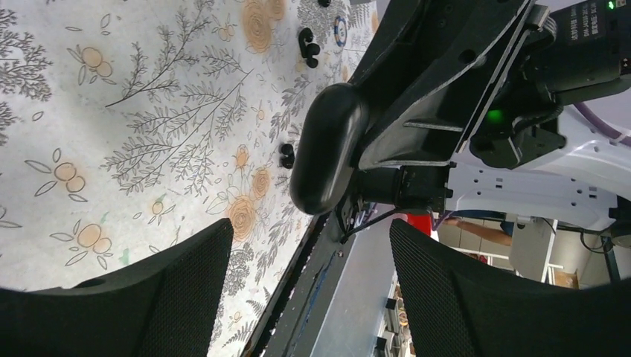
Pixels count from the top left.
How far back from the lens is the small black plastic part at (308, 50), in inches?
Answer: 13.9 in, roughly.
